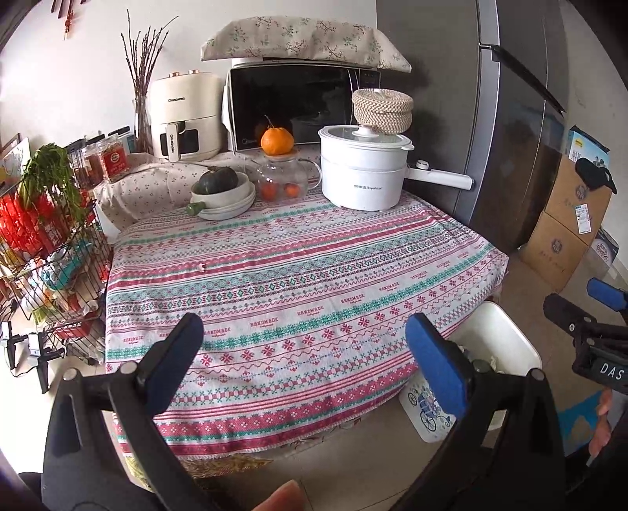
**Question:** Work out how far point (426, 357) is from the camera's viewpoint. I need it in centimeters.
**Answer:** Around 8.6 centimeters.

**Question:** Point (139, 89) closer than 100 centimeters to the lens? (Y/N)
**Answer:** Y.

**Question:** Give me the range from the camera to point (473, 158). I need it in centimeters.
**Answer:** Around 52.3 centimeters.

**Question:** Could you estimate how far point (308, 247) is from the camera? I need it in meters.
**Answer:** Around 0.477 meters.

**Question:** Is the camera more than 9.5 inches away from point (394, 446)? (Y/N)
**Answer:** Y.

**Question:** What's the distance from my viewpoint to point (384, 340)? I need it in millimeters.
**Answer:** Around 306 millimeters.

